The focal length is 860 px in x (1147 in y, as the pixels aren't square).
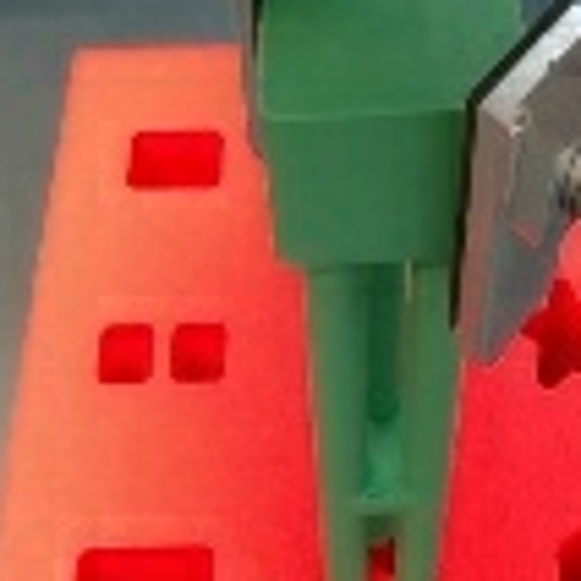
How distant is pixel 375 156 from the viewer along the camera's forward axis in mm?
129

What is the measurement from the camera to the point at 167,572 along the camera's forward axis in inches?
10.47

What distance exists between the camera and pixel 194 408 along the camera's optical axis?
0.281m

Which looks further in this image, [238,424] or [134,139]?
[134,139]

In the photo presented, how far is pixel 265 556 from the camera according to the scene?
0.838 ft

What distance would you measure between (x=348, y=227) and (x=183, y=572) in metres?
0.154

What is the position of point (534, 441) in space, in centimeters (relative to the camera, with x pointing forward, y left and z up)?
(27.2, -7.9, -3.7)

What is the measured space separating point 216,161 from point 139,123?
3.2cm

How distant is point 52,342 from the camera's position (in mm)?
295

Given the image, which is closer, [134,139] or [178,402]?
[178,402]

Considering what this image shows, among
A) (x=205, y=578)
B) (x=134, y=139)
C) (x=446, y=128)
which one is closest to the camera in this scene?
(x=446, y=128)

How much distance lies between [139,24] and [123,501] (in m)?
0.240

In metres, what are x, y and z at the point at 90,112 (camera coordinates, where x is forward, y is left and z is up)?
(0.349, 0.079, 0.052)

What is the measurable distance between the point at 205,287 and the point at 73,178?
66 mm

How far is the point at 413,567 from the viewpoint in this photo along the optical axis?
215 millimetres

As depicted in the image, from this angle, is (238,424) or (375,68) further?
(238,424)

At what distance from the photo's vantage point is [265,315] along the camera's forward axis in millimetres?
298

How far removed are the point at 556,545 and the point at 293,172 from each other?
0.537 feet

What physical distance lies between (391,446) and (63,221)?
0.548ft

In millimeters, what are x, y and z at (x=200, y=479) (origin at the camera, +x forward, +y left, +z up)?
(268, 28, -45)

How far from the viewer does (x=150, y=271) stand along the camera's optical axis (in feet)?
1.013

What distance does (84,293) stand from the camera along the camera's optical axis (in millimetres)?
305

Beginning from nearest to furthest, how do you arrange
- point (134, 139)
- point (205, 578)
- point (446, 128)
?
point (446, 128) < point (205, 578) < point (134, 139)
